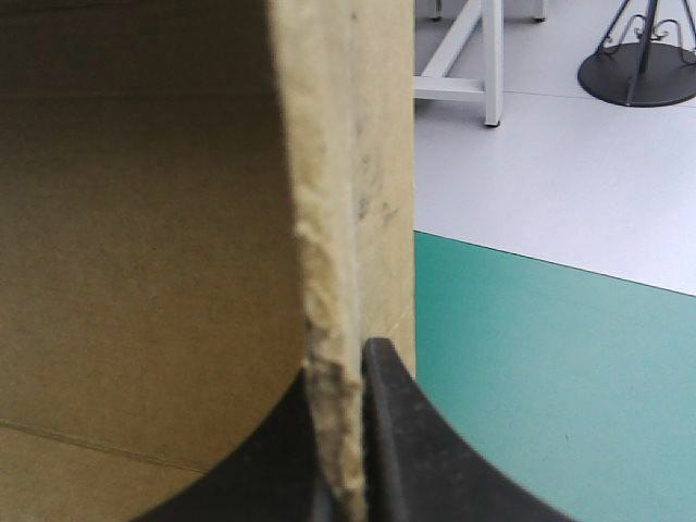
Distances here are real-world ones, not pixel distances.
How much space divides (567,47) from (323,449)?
286.7 centimetres

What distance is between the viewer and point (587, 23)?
268.9 cm

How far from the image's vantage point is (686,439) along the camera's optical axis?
1.658 feet

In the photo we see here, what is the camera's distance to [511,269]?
27.09 inches

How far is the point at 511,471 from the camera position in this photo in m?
0.517

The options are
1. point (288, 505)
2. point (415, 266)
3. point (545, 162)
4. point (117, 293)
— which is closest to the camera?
point (288, 505)

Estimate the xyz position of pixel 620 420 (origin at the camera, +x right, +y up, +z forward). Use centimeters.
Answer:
(26.7, -18.1, 53.0)

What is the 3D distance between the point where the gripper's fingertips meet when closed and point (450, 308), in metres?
0.559

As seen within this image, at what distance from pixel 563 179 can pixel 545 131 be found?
313 millimetres

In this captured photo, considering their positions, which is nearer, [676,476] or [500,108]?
[676,476]

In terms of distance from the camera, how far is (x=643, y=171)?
1885mm

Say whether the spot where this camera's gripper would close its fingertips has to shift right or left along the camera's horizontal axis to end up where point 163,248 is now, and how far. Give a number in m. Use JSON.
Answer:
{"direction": "left", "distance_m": 0.071}

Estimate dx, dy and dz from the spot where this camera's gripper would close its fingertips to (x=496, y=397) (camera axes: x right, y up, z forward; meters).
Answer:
(0.157, -0.139, 0.449)

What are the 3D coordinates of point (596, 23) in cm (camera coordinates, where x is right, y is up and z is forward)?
(123.1, 104.8, 267.5)

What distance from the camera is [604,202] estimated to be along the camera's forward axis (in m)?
1.815

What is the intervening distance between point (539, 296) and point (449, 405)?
0.180 m

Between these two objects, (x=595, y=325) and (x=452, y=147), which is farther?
(x=452, y=147)

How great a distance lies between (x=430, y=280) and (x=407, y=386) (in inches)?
24.26

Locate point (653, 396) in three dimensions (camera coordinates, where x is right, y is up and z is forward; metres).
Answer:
(0.305, -0.160, 0.540)

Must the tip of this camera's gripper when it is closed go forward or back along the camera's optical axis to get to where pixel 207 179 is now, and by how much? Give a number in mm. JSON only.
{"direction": "forward", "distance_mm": 71}

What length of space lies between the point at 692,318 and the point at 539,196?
1357 mm

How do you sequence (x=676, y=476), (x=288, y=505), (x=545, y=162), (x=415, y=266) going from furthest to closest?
(x=545, y=162)
(x=415, y=266)
(x=676, y=476)
(x=288, y=505)

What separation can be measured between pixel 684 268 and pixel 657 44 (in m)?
1.353

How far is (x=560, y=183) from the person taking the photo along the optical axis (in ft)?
6.311

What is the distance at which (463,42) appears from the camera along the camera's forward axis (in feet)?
8.848

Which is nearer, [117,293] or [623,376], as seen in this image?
[117,293]

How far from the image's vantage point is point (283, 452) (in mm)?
75
